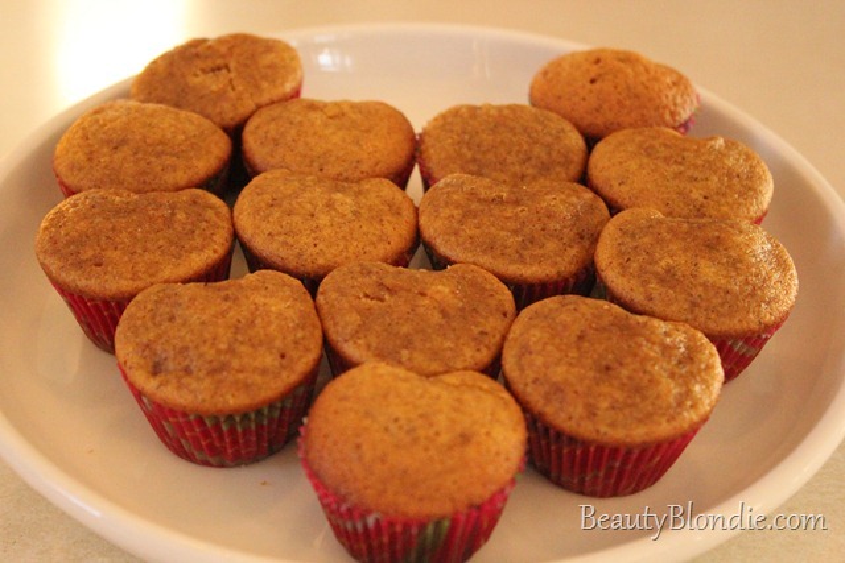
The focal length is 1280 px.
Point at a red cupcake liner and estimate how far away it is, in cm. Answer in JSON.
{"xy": [227, 429], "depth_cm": 41.1}
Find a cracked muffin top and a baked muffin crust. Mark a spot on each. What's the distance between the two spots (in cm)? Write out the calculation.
Cracked muffin top: pixel (222, 77), depth ≈ 54.5 cm
Baked muffin crust: pixel (415, 439), depth ≈ 37.7 cm
Offset in the image plane ≈ 15.7 cm
Depth offset = 54.5 - 37.7 = 16.8 cm
Total distance = sqrt(offset in the image plane^2 + depth offset^2) = sqrt(15.7^2 + 16.8^2) = 23.0 cm
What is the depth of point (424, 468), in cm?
37.2
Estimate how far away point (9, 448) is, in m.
0.40
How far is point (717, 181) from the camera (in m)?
0.49
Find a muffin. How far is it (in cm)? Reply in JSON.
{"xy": [608, 393], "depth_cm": 40.1}
